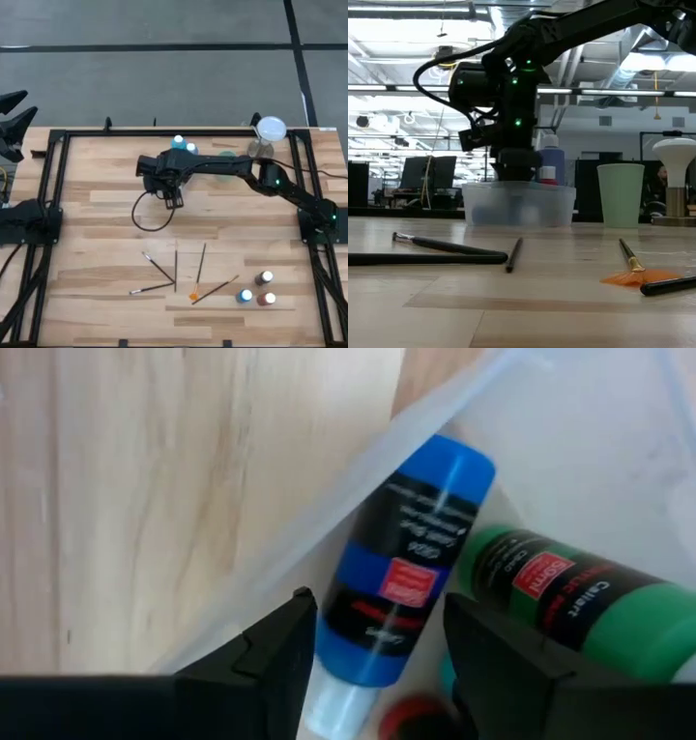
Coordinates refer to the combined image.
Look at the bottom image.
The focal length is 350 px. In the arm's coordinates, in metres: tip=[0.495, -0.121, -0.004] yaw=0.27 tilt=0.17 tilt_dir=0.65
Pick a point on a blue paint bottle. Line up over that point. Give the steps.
Blue paint bottle: at (405, 571)
Going straight down, the gripper lands at: (383, 606)
Error right in the picture ≈ 0.002 m
Error up in the picture ≈ 0.016 m
Picture right, in the arm's axes = (cos(yaw), sin(yaw)) = (cos(0.27), sin(0.27)) = (0.964, 0.267)
Picture up, in the arm's axes = (-sin(yaw), cos(yaw)) = (-0.267, 0.964)
Move = error right × picture right + error up × picture up = 0.002 × (0.964, 0.267) + 0.016 × (-0.267, 0.964) = (-0.002, 0.016) m
New position = tip + move = (0.495, -0.121) + (-0.002, 0.016) = (0.493, -0.105) m
Distance to move = √((-0.002)² + 0.016²) = 0.016 m
Lined up before the move (within 0.02 m)? 0.016 < 0.02, so yes
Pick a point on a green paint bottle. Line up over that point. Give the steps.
Green paint bottle: at (565, 598)
Going straight down, the gripper lands at: (383, 606)
Error right in the picture ≈ 0.035 m
Error up in the picture ≈ 0.014 m
Picture right, in the arm's axes = (cos(yaw), sin(yaw)) = (cos(0.27), sin(0.27)) = (0.964, 0.267)
Picture up, in the arm's axes = (-sin(yaw), cos(yaw)) = (-0.267, 0.964)
Move = error right × picture right + error up × picture up = 0.035 × (0.964, 0.267) + 0.014 × (-0.267, 0.964) = (0.030, 0.023) m
New position = tip + move = (0.495, -0.121) + (0.030, 0.023) = (0.525, -0.098) m
Distance to move = √(0.030² + 0.023²) = 0.038 m
Lined up before the move (within 0.02 m)? 0.038 ≥ 0.02, so no
